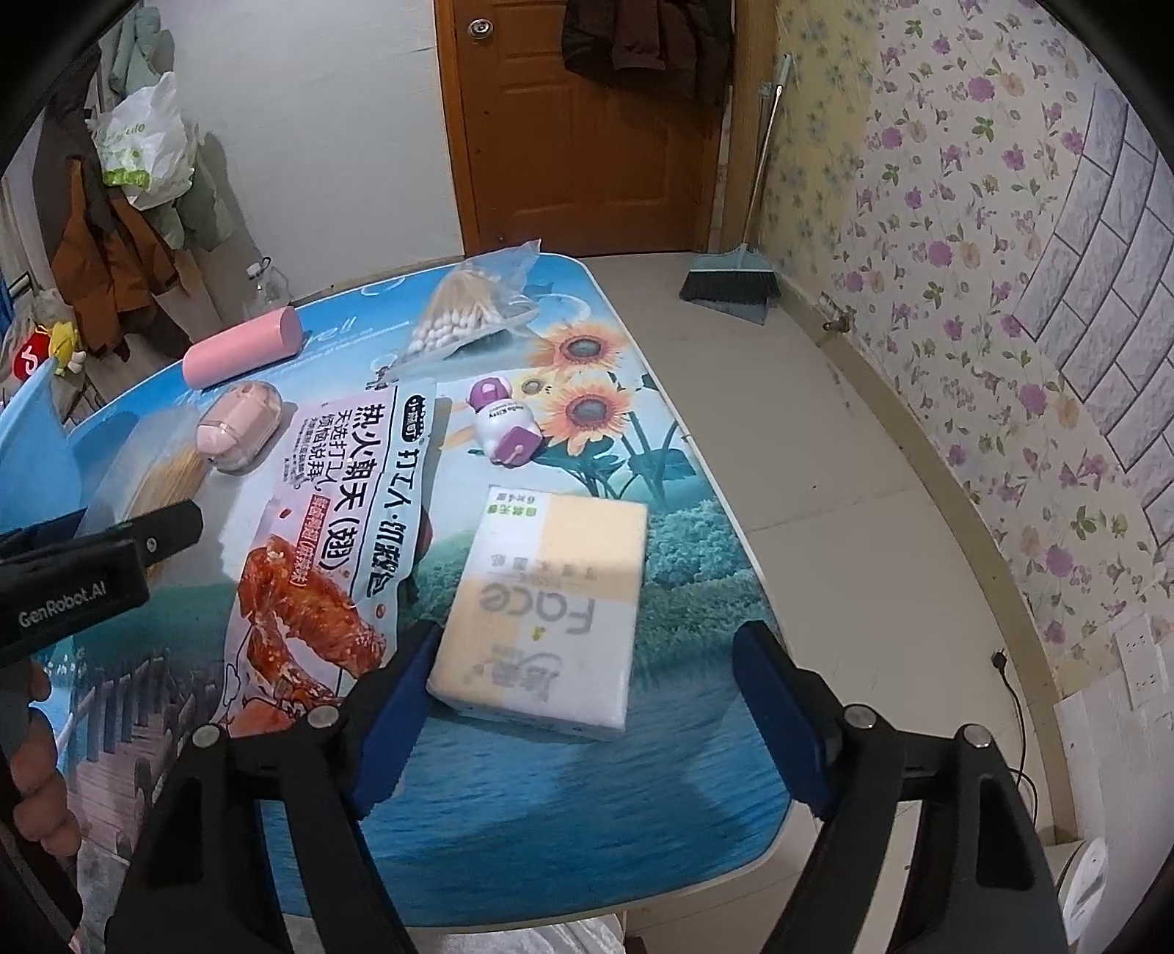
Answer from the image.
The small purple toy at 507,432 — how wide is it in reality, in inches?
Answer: 0.8 inches wide.
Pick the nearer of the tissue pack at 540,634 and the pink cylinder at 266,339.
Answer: Going with the tissue pack.
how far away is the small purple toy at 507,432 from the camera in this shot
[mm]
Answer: The small purple toy at 507,432 sits about 154 millimetres away.
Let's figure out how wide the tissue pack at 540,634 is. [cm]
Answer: It measures about 4.5 centimetres.
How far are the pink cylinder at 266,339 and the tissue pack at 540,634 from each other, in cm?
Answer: Just about 24.2 centimetres.
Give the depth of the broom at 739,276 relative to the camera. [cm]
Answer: 115.9 centimetres or so.
